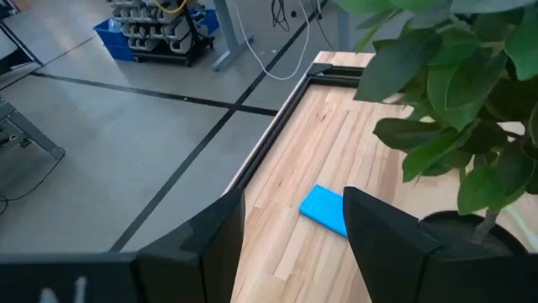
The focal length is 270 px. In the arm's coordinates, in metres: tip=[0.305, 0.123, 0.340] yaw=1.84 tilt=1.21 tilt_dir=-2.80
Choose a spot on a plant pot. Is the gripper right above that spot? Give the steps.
Plant pot: pixel (456, 224)
Going straight down, the gripper lands: below the image
Gap right in the image ≈ 0.182 m
Gap up in the image ≈ 0.131 m
Image right, in the arm's axes = (cos(yaw), sin(yaw)) = (cos(1.84), sin(1.84)) = (-0.266, 0.964)
Image up, in the arm's axes = (-sin(yaw), cos(yaw)) = (-0.964, -0.266)
Move = gap right × image right + gap up × image up = 0.182 × (-0.266, 0.964) + 0.131 × (-0.964, -0.266) = (-0.175, 0.141) m
Goal = tip + move = (0.305, 0.123) + (-0.175, 0.141) = (0.130, 0.264) m
Length of the move = √((-0.175)² + 0.141²) = 0.225 m
Lined up (within 0.02 m)? 0.225 ≥ 0.02, so no
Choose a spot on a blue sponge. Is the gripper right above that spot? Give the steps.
Blue sponge: pixel (322, 205)
Going straight down, the gripper lands: below the image
Gap right in the image ≈ 0.021 m
Gap up in the image ≈ 0.236 m
Image right, in the arm's axes = (cos(yaw), sin(yaw)) = (cos(1.84), sin(1.84)) = (-0.266, 0.964)
Image up, in the arm's axes = (-sin(yaw), cos(yaw)) = (-0.964, -0.266)
Move = gap right × image right + gap up × image up = 0.021 × (-0.266, 0.964) + 0.236 × (-0.964, -0.266) = (-0.233, -0.043) m
Goal = tip + move = (0.305, 0.123) + (-0.233, -0.043) = (0.072, 0.080) m
Length of the move = √((-0.233)² + (-0.043)²) = 0.237 m
Lined up (within 0.02 m)? 0.237 ≥ 0.02, so no
